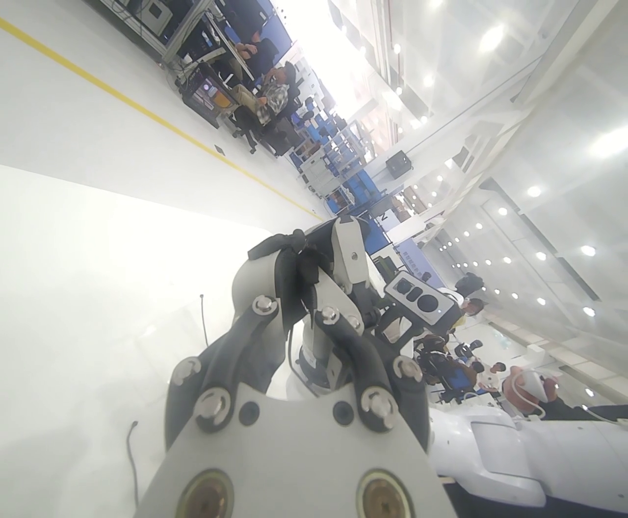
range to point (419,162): 620 centimeters.
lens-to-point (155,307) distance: 33 centimeters.
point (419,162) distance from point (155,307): 740 centimeters.
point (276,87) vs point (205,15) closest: Point (205,15).
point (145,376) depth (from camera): 27 centimeters.
